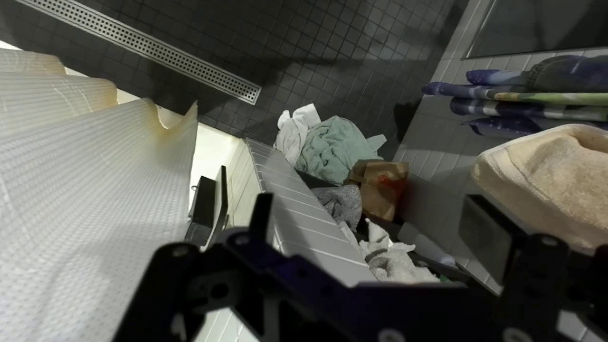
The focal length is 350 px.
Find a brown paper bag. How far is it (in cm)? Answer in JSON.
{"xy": [380, 185], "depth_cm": 113.9}
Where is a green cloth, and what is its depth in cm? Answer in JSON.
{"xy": [335, 147], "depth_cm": 131.0}
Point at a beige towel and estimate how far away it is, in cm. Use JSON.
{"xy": [551, 176], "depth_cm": 52.2}
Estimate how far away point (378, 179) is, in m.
1.14
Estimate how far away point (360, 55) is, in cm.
130.7
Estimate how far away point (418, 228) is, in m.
1.05
